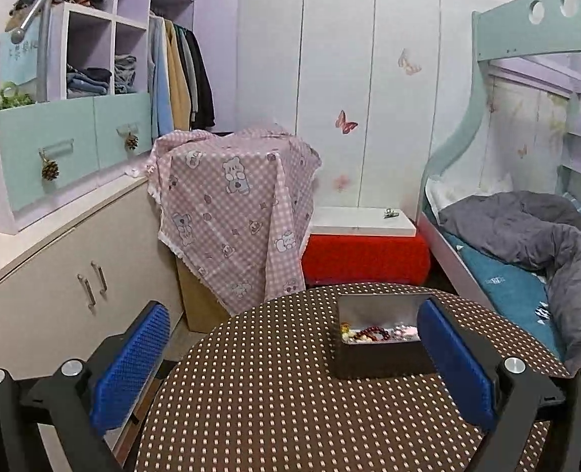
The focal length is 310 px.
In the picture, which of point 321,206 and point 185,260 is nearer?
point 185,260

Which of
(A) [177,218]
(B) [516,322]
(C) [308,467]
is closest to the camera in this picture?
(C) [308,467]

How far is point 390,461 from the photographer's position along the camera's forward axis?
0.804ft

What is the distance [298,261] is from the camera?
1.102m

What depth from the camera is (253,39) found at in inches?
56.89

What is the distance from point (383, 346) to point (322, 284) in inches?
52.42

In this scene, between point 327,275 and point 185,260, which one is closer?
point 185,260

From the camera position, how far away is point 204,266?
1174 mm

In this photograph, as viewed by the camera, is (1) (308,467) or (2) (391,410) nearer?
(1) (308,467)

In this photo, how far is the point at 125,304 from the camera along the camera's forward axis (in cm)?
87.6

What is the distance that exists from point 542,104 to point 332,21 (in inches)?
58.39

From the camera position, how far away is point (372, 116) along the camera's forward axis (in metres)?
1.598

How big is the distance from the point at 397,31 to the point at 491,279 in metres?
1.354

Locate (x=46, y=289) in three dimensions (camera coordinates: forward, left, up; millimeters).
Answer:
(532, 543, -129)

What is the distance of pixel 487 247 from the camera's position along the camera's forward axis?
1.185 metres

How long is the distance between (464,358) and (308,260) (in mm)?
1515

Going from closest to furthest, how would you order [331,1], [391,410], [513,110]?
1. [391,410]
2. [331,1]
3. [513,110]

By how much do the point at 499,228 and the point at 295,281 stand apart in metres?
0.973

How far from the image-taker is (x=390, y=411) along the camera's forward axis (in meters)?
0.305

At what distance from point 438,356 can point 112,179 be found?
3.545 ft

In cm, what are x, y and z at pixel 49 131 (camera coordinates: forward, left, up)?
(58.6, 61.9, 25.2)

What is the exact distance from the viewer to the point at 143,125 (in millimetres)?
1049

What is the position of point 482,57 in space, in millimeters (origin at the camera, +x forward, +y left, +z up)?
(1281, -1079, 977)
